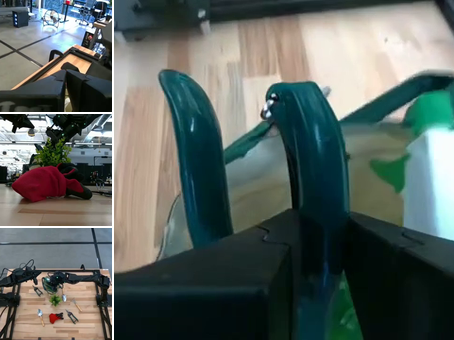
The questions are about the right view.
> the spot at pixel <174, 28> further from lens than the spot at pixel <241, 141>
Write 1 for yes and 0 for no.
1
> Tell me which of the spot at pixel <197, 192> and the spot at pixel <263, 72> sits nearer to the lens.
spot at pixel <197, 192>
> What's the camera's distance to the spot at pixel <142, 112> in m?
0.336
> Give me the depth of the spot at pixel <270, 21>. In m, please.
0.404
